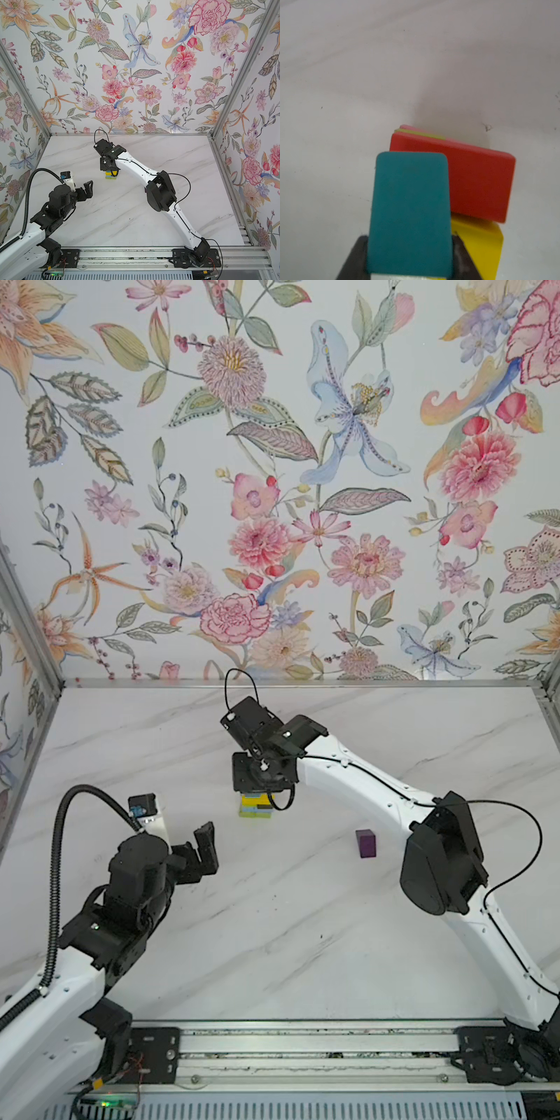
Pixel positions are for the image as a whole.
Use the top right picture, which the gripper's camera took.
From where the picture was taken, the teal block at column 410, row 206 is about 3.4 inches away.
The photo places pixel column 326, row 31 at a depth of 7.2 inches.
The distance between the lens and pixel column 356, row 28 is 7.0 inches.
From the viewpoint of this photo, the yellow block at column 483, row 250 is 4.7 inches away.
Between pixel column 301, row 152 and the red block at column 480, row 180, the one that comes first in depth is the red block at column 480, row 180.
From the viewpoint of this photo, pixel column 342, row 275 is 3.0 inches away.
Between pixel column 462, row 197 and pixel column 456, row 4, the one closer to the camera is pixel column 462, row 197.
